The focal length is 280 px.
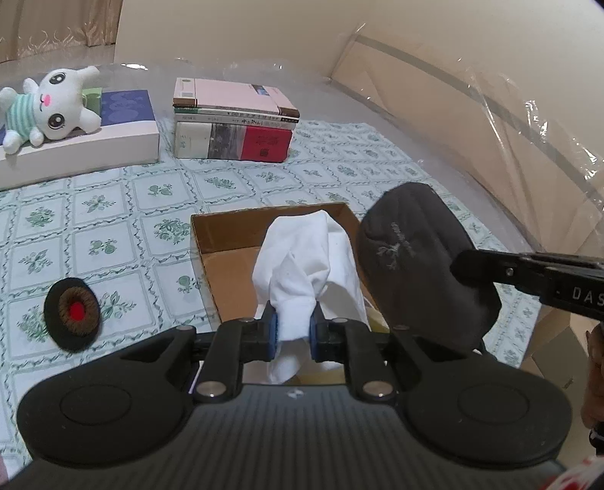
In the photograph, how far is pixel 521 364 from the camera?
0.382 meters

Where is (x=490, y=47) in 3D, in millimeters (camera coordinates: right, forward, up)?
(834, 804, 855)

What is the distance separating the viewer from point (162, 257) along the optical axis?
312 millimetres

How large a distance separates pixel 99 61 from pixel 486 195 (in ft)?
5.804

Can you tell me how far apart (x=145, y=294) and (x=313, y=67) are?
5.174 ft

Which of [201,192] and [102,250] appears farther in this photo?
[201,192]

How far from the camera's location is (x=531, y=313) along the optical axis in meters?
0.501

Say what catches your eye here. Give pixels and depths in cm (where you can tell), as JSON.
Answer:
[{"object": "open cardboard box", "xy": [234, 233], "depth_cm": 33.4}, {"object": "plastic-wrapped headboard", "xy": [473, 112], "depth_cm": 95.0}, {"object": "flat white box", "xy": [93, 146], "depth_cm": 33.7}, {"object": "green-patterned sheet", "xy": [112, 226], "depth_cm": 31.3}, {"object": "white cloth", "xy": [307, 272], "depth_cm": 14.9}, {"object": "dark grey cap", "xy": [416, 264]}]

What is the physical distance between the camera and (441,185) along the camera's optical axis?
31.48 inches

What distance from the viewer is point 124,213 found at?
0.334 metres

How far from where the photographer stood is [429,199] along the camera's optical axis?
0.191 metres

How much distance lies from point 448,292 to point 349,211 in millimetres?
243

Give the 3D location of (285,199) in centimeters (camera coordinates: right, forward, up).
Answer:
(-2.8, 46.3, 7.5)

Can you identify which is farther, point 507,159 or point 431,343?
point 507,159

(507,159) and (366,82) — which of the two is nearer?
(507,159)

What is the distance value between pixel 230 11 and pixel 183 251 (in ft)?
4.043

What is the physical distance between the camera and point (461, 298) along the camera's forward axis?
154 millimetres

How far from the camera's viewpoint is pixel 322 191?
520mm
